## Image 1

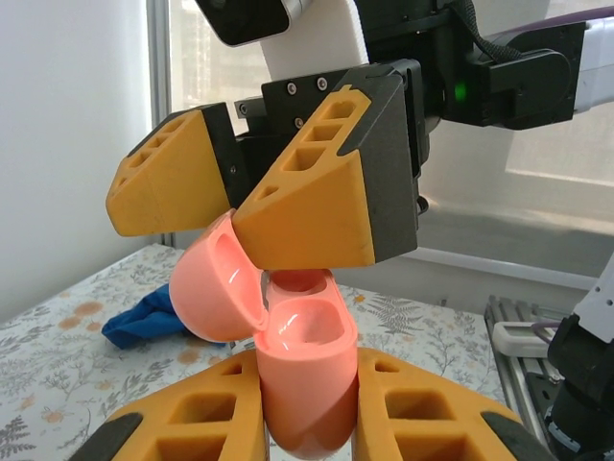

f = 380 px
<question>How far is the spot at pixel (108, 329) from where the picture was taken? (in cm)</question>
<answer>51.6</answer>
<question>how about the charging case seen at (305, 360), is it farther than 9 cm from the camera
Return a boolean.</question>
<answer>false</answer>
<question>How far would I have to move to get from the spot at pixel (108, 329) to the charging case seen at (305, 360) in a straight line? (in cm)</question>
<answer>53.3</answer>
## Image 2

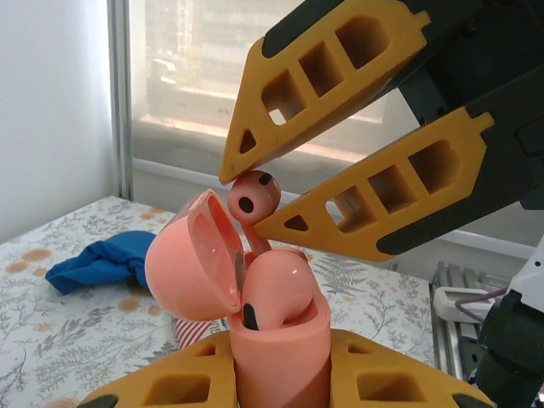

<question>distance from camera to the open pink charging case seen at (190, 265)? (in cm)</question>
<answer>7.0</answer>
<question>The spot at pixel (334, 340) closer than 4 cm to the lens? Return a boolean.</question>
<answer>false</answer>
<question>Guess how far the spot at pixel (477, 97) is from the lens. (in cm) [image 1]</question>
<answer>21.3</answer>
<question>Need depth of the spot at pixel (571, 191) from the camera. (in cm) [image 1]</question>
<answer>69.8</answer>
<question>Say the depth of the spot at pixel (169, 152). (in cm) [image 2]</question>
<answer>90.6</answer>
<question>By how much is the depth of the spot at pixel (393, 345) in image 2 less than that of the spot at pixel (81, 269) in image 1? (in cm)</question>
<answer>19.8</answer>
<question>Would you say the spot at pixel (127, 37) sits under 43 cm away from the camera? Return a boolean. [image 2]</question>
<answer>false</answer>
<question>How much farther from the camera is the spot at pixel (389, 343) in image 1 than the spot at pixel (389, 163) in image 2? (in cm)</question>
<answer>49.4</answer>
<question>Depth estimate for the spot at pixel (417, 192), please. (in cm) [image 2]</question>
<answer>9.2</answer>
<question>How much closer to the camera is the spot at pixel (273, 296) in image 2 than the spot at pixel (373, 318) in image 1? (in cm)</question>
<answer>57.2</answer>
